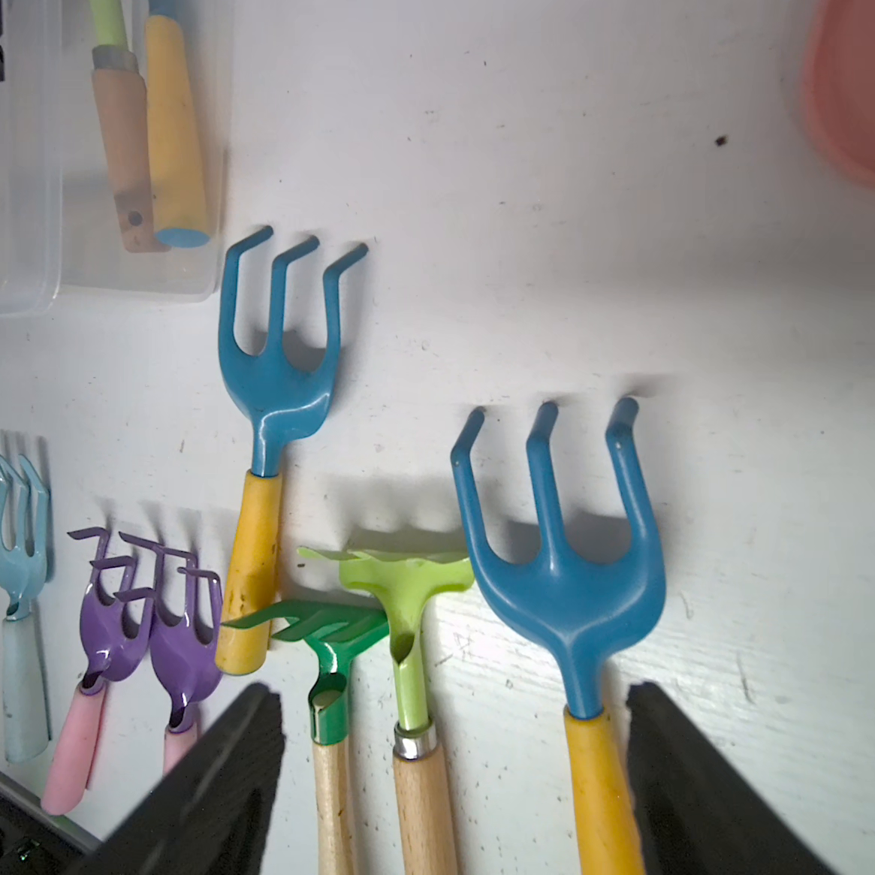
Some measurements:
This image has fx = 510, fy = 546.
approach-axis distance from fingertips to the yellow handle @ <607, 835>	4.0 centimeters
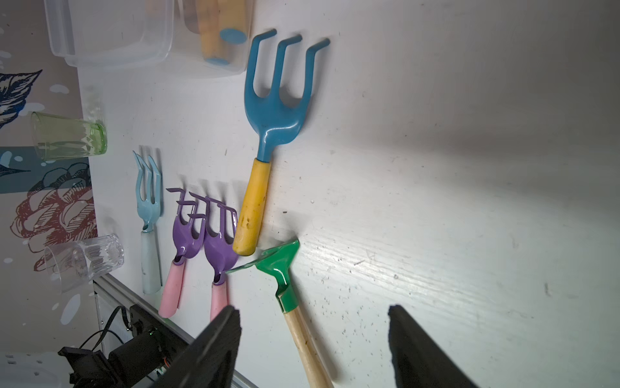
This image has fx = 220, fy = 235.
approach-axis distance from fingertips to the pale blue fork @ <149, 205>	23.8 centimeters
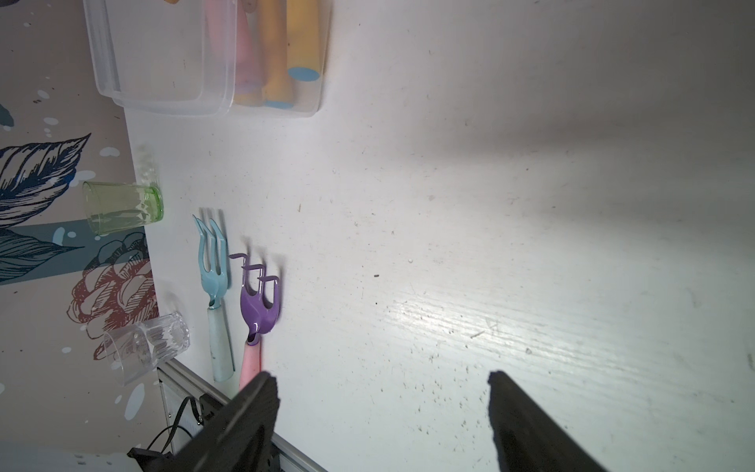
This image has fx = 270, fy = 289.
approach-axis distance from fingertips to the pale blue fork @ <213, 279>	23.3 centimeters
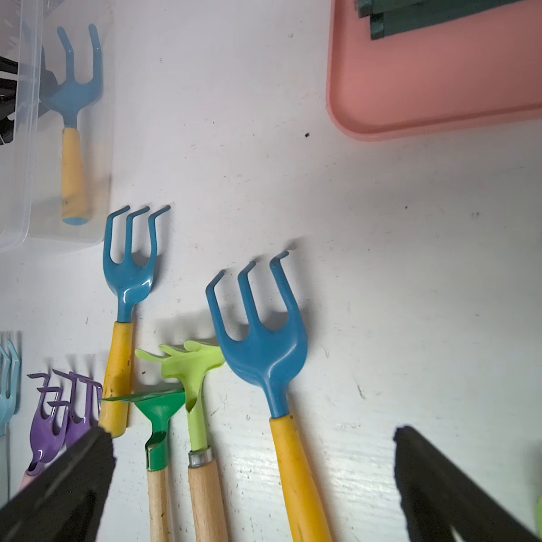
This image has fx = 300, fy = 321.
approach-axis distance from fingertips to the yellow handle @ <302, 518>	4.4 centimeters
